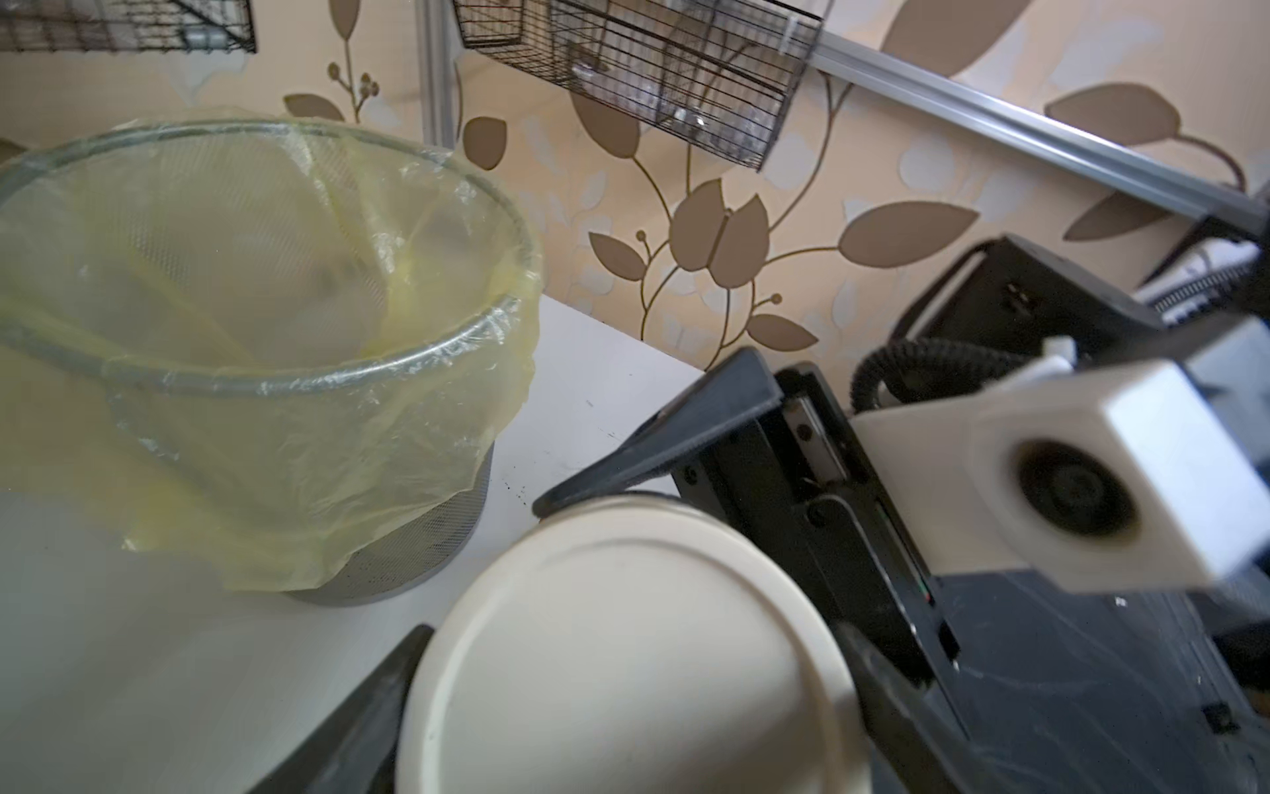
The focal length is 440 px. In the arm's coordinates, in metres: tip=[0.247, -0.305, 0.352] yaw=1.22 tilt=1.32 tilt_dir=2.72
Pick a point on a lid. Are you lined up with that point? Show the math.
Lid: pixel (632, 660)
Where the gripper would land if it went straight down: (634, 648)
Error right in the picture: about -0.004 m
Error up in the picture: about -0.008 m
Picture right, in the arm's axes = (cos(yaw), sin(yaw)) = (cos(1.22), sin(1.22)) = (0.344, 0.939)
Picture up, in the arm's axes = (-sin(yaw), cos(yaw)) = (-0.939, 0.344)
Move = error right * picture right + error up * picture up = -0.004 * (0.344, 0.939) + (-0.008) * (-0.939, 0.344) = (0.006, -0.007) m
Goal = tip + move = (0.247, -0.305) + (0.006, -0.007) = (0.253, -0.312) m
Length of the move = sqrt(0.006^2 + (-0.007)^2) = 0.009 m
Lined up (within 0.02 m)? 0.009 < 0.02, so yes
